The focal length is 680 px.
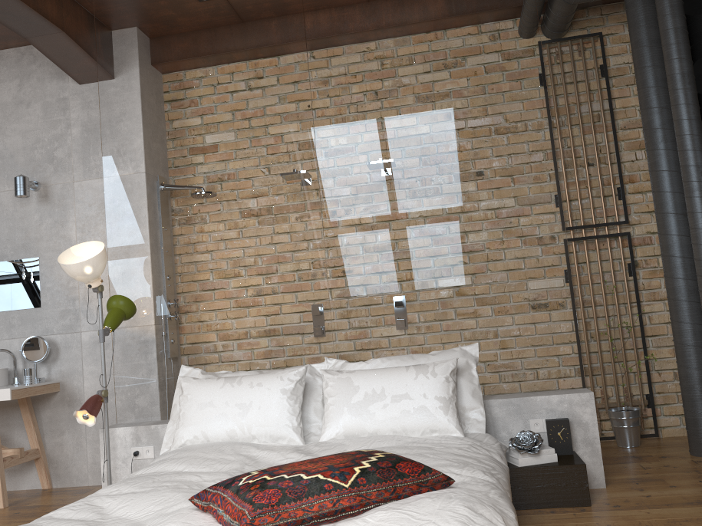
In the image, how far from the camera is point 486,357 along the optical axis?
3918 mm

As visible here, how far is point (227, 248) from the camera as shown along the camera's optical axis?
422 cm

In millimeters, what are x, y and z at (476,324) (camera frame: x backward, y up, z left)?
(-3941, -356, -727)

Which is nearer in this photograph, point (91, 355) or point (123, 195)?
point (123, 195)

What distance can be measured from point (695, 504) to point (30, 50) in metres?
5.35

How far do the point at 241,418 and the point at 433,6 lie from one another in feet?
8.75

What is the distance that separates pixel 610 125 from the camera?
4.86 m

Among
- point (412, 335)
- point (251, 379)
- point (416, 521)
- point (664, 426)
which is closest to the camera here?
point (416, 521)

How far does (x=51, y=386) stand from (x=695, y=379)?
429cm

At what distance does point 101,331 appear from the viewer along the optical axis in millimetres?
3907

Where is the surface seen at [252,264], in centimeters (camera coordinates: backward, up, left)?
(-418, -1, 61)

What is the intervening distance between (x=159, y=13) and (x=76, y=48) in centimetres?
71

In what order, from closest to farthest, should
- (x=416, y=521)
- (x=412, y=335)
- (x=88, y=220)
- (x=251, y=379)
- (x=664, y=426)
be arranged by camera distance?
1. (x=416, y=521)
2. (x=251, y=379)
3. (x=412, y=335)
4. (x=664, y=426)
5. (x=88, y=220)

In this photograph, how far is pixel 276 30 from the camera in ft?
14.0

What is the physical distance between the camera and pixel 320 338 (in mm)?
4080

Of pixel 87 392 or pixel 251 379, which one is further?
pixel 87 392

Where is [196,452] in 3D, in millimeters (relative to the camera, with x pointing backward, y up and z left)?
(-3245, -902, 733)

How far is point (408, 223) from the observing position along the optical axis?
405 centimetres

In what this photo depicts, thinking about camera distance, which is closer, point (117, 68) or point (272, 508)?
point (272, 508)

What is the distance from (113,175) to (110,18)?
41.7 inches

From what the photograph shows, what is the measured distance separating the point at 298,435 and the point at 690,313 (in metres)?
2.46

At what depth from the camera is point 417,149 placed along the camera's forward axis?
160 inches

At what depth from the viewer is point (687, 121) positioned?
373 centimetres
